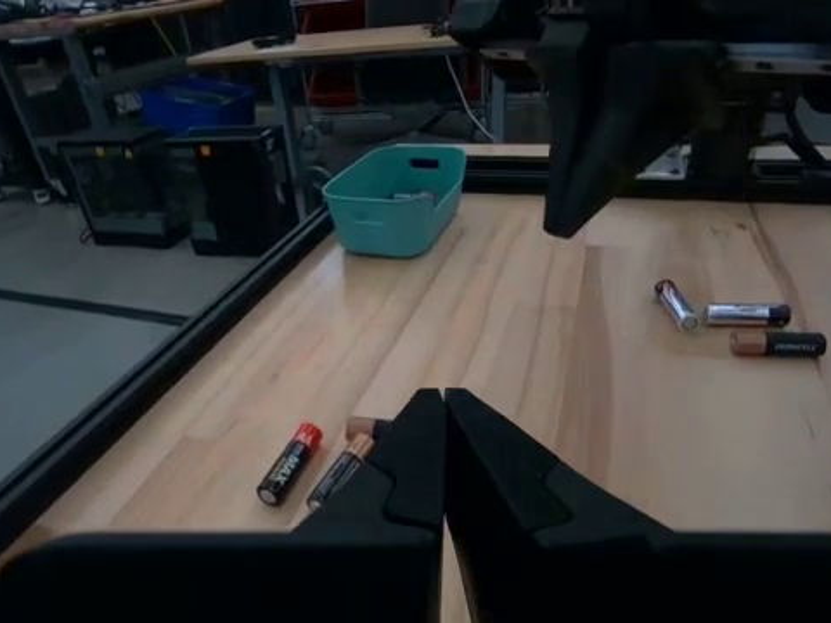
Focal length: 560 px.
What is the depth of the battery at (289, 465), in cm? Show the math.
Real size ≈ 4.9 cm
Endpoints: (263, 502), (316, 427)
Size in pixels = sqrt((316 - 263)^2 + (502 - 427)^2) = 92 px
Depth = focal length * real size / size in pixels = 560 * 4.9 / 92 = 29.8 cm
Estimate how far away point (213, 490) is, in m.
0.296
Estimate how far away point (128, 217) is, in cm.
274.9
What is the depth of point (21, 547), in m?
0.276
